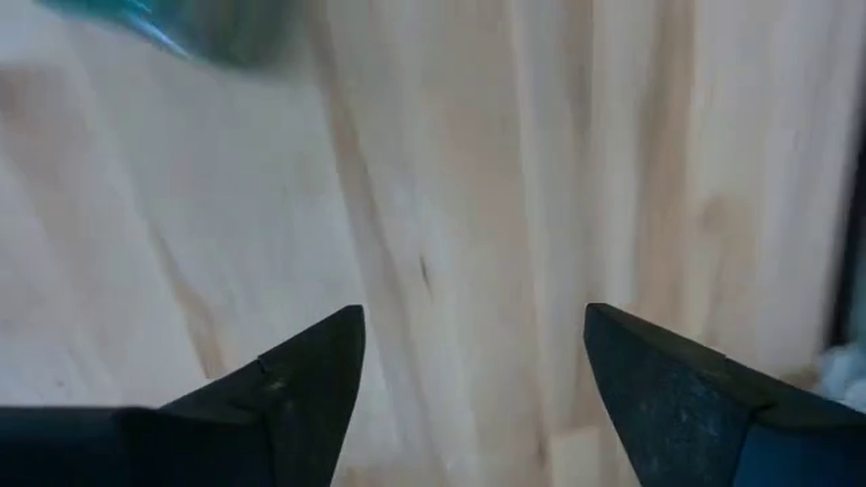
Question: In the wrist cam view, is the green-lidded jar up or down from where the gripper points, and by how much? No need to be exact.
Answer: Up: 0.08 metres.

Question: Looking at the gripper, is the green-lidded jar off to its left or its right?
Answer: Left.

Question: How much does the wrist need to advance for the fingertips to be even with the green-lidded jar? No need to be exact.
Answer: About 0.10 metres.

